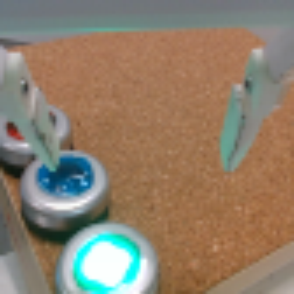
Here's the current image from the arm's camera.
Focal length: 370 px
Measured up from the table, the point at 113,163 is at 0.0 cm.
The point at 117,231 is 3.5 cm above the table.
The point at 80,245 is 3.6 cm above the table.
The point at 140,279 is 3.6 cm above the table.
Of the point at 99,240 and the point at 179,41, the point at 179,41 is lower.
